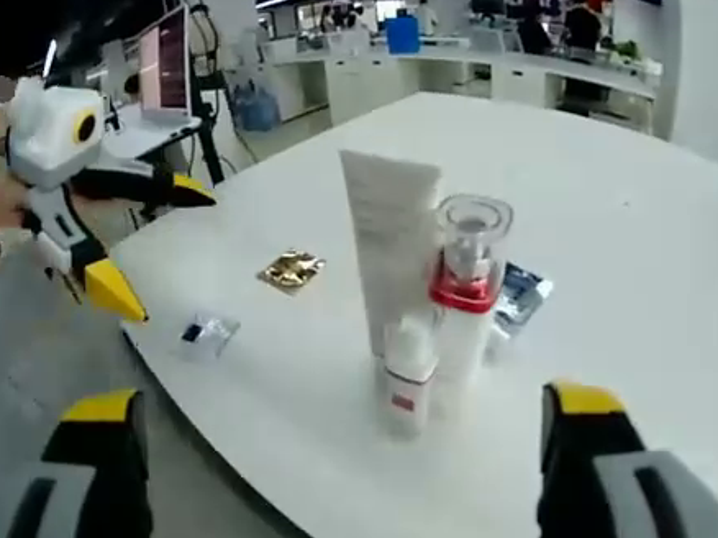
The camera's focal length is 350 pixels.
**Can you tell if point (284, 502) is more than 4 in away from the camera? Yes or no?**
yes

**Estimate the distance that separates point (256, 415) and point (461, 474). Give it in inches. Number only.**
6.6

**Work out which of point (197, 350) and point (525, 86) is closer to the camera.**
point (197, 350)

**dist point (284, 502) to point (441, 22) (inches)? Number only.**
224.5

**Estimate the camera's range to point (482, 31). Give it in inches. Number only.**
106.4

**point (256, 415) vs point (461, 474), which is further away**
point (256, 415)

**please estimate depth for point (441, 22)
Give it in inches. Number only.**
163.2

